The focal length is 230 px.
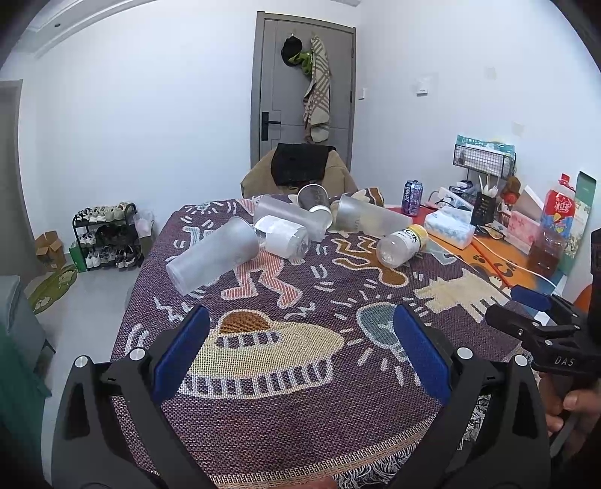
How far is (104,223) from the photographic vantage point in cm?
137.2

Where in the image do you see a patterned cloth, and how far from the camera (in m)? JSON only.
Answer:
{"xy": [301, 286], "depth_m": 0.372}

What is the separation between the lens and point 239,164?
177.5 centimetres

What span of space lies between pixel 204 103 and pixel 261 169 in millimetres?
905

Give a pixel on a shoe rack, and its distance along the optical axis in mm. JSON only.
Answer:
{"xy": [107, 235], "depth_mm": 1441}

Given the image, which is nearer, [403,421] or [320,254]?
[403,421]

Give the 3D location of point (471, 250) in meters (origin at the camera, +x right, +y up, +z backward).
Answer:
(0.483, -0.026, -0.522)

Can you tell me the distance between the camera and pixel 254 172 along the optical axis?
3.936 ft

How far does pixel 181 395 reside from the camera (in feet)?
0.594

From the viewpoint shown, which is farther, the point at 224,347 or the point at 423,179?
the point at 423,179

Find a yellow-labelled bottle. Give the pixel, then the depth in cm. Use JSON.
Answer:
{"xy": [402, 244], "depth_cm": 40.6}

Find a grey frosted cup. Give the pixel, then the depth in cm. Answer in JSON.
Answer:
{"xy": [370, 218], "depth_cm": 54.2}

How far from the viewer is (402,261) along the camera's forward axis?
415 mm

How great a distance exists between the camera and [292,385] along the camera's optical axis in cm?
21.3

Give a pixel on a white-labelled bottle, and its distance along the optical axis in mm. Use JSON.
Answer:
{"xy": [284, 235], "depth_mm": 420}

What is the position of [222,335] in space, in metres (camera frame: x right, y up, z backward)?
(-0.102, -0.122, -0.271)

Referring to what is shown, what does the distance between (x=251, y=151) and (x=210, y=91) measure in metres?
0.617

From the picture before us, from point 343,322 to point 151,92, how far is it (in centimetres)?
199.9

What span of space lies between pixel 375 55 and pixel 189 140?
5.384 feet

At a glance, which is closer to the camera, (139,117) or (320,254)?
(320,254)

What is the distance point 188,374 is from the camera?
205 millimetres

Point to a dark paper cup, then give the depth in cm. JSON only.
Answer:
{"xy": [316, 199], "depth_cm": 58.9}

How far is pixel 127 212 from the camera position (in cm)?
144.5
